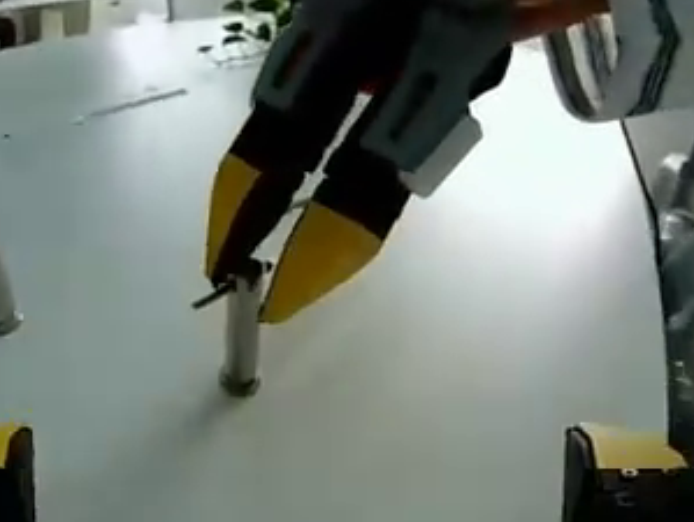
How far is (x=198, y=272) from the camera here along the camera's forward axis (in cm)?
27.4

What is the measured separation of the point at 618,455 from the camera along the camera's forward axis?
0.087 m

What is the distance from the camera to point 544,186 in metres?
0.474

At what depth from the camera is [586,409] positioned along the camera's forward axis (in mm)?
225

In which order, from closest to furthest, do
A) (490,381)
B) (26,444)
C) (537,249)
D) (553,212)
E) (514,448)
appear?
(26,444)
(514,448)
(490,381)
(537,249)
(553,212)

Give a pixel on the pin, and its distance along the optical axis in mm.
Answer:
(244,339), 193 mm

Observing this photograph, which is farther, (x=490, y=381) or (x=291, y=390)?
(x=490, y=381)

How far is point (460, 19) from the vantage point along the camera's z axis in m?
0.148

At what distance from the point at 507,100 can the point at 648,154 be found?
5.737 ft

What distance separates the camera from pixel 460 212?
39.1 centimetres

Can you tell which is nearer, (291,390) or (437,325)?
(291,390)

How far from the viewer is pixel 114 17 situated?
8.630 feet

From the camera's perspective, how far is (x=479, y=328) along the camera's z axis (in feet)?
0.890

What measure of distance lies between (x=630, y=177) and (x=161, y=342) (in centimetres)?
59.3

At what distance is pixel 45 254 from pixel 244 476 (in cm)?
19.2

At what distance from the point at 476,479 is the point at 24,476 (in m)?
0.167

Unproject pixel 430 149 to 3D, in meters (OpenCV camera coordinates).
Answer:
(0.027, -0.035, 0.153)

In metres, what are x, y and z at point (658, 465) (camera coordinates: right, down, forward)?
(0.065, 0.043, 0.080)
